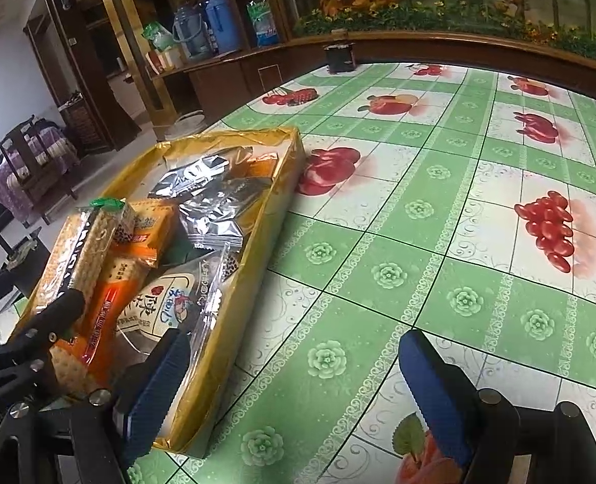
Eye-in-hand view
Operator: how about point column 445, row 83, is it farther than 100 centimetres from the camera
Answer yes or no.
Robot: no
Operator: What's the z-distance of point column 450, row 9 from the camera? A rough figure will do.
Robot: approx. 87 centimetres
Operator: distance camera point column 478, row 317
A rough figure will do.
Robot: approx. 15 centimetres
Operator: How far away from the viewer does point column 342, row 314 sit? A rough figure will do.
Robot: approx. 18 centimetres
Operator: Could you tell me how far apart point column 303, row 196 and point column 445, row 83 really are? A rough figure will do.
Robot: approx. 36 centimetres
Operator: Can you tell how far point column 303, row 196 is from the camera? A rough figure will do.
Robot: approx. 27 centimetres
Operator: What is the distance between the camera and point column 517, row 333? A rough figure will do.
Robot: approx. 14 centimetres
